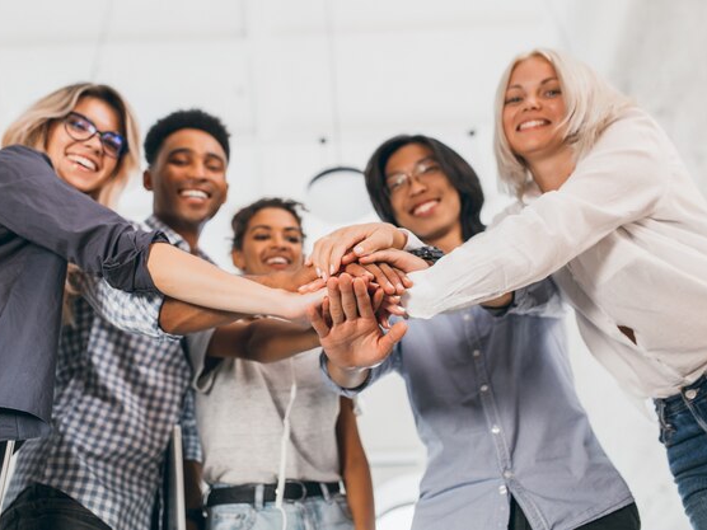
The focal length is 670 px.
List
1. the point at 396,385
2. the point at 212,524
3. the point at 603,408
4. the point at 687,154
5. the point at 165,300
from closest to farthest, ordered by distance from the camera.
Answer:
the point at 165,300 < the point at 212,524 < the point at 687,154 < the point at 603,408 < the point at 396,385

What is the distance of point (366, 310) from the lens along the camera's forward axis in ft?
4.72

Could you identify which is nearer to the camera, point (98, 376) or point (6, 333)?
point (6, 333)

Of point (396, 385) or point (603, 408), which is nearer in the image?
point (603, 408)

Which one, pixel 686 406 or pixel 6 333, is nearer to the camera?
pixel 6 333

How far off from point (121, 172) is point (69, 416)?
0.65 meters

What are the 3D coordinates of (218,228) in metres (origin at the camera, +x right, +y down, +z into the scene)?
(-1.03, -0.28, 5.09)

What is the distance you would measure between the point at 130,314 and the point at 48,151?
1.82 ft

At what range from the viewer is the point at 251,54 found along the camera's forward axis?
4.07 m

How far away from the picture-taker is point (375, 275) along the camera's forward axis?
145cm

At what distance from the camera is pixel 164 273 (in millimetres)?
1235

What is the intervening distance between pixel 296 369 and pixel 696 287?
102 cm

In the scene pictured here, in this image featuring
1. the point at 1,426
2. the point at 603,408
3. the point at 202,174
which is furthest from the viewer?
the point at 603,408

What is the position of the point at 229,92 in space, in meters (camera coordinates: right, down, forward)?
(-0.79, -1.10, 4.25)

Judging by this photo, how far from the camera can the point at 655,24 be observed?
10.7ft

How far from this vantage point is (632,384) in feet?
4.78

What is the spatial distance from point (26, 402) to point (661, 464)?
2865 millimetres

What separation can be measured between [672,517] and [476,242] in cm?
215

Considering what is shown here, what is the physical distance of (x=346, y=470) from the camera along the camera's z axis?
1786mm

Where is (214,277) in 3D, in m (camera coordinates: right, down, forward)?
(-0.27, 0.02, 1.29)

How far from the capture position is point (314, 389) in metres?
1.84

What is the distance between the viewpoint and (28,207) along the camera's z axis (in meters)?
1.24

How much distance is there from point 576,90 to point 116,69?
3.28 meters
